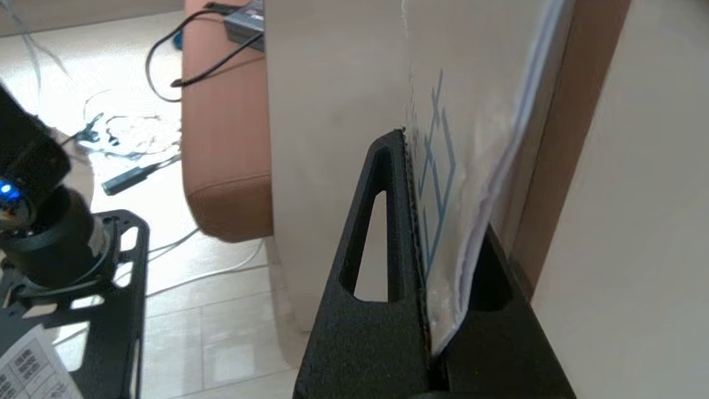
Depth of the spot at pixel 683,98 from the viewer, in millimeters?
The spot at pixel 683,98 sits about 269 millimeters away.
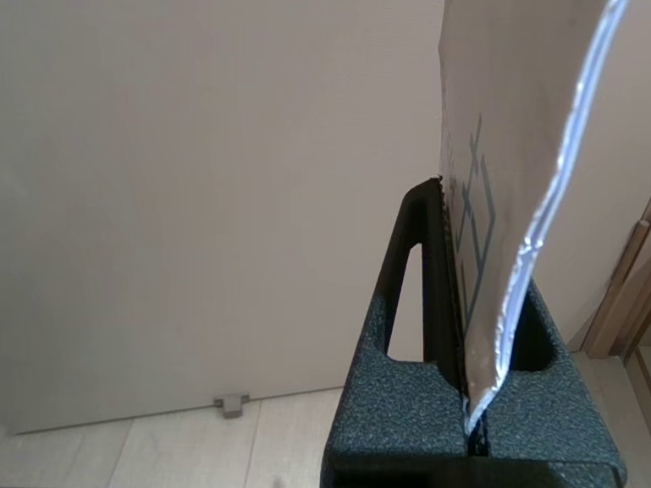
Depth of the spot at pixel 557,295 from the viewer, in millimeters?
The spot at pixel 557,295 sits about 790 millimeters away.
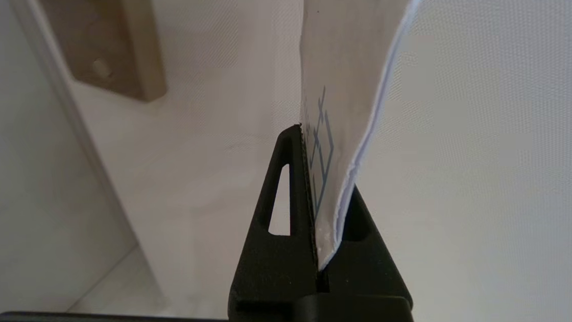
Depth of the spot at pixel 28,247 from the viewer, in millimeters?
The spot at pixel 28,247 sits about 671 millimeters away.
